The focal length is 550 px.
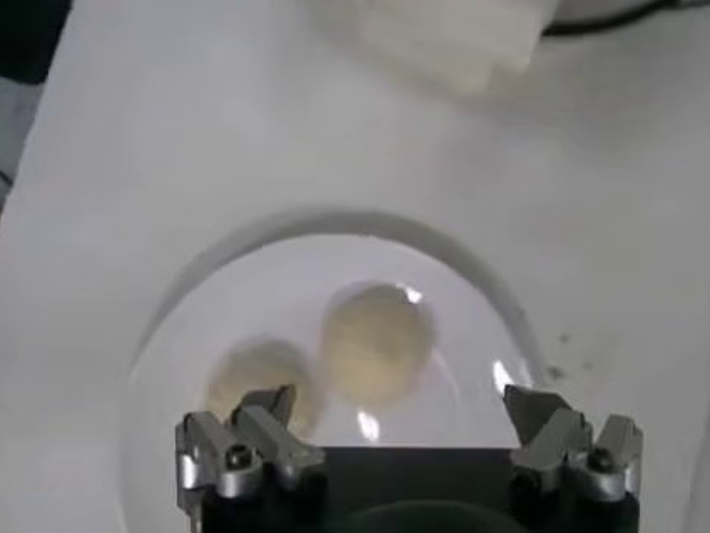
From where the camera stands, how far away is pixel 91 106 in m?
0.402

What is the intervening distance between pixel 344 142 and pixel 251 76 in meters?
0.086

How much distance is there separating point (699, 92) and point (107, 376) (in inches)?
20.45

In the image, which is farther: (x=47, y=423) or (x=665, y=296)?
(x=665, y=296)

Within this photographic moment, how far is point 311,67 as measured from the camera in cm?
41.7

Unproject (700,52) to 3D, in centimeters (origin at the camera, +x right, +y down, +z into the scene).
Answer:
(29.2, -18.1, 44.7)

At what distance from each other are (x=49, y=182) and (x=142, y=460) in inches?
8.19

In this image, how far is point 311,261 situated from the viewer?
399 mm

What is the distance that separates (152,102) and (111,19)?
6.9cm

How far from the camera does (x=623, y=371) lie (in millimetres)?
432

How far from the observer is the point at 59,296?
39.4cm

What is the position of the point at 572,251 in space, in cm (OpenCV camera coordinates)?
(17.4, -1.2, 43.2)

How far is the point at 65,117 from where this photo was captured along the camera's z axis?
400 mm

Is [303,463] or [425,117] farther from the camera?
[425,117]

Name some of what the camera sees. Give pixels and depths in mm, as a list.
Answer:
- plate (301, 273): 399 mm

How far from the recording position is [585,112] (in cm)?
43.6

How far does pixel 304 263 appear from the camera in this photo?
0.398m
